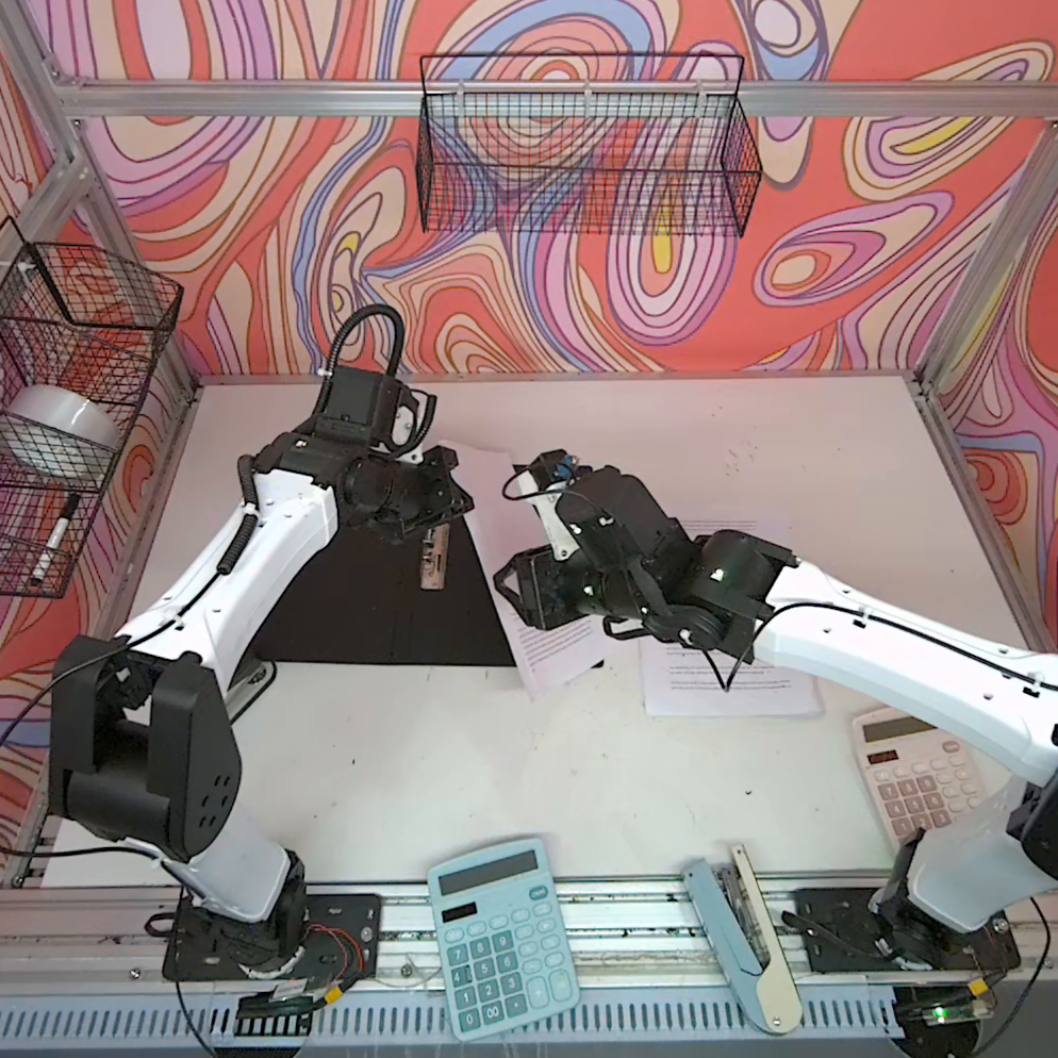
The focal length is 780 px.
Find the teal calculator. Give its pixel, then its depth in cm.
(500, 928), 73.3 cm
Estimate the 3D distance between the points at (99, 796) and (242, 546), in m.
0.165
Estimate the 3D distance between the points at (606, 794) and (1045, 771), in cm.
49.4
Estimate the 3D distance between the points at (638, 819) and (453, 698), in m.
0.239
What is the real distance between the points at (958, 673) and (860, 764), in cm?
44.1
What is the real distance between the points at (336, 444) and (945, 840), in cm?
57.4
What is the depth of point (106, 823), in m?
0.457
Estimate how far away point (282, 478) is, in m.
0.591
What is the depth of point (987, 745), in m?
0.462
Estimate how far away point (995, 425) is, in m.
1.122
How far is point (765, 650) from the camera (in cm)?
52.8
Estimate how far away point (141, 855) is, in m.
0.492
